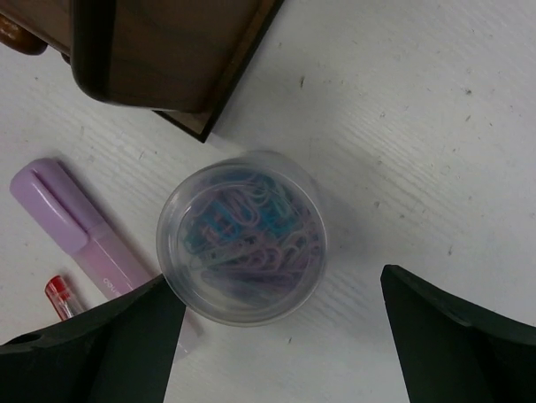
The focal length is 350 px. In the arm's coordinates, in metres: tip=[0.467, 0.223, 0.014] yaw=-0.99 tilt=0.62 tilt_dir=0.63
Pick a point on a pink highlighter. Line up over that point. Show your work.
Pink highlighter: pixel (42, 186)
Going straight down, the gripper lands at: (282, 269)
Gap right in the picture ≈ -0.108 m
Gap up in the picture ≈ 0.035 m
Picture right, in the arm's axes = (cos(yaw), sin(yaw)) = (cos(-0.99), sin(-0.99)) = (0.549, -0.836)
Picture up, in the arm's axes = (-sin(yaw), cos(yaw)) = (0.836, 0.549)
Move = gap right × picture right + gap up × picture up = -0.108 × (0.549, -0.836) + 0.035 × (0.836, 0.549) = (-0.030, 0.110) m
Target = tip + move = (0.467, 0.223) + (-0.030, 0.110) = (0.437, 0.333) m
Distance to move = √((-0.030)² + 0.110²) = 0.114 m
Already lined up (within 0.02 m)? 0.114 ≥ 0.02, so no
